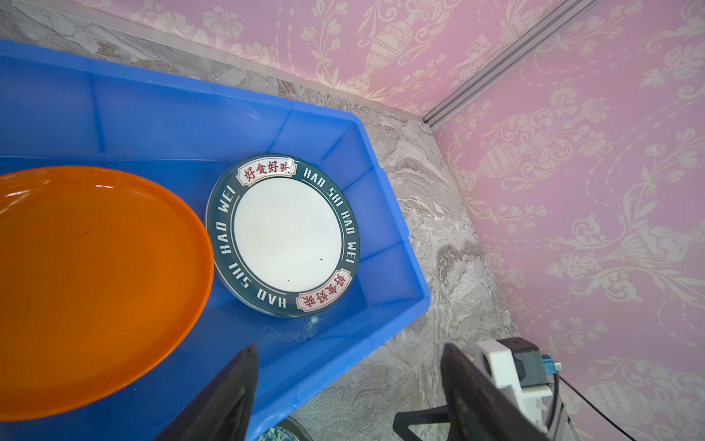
Of the two, point (115, 330) and point (356, 246), which one is farther back?
Point (356, 246).
Give me the range from the camera to point (609, 90).
50.6 cm.
For this image, determine the depth of point (356, 41).
44.1 cm.
Quick one: depth of point (209, 58)?
34.3 cm.
Roughly how far is point (614, 388) from point (356, 246) in the actual scene?
67.9 cm.
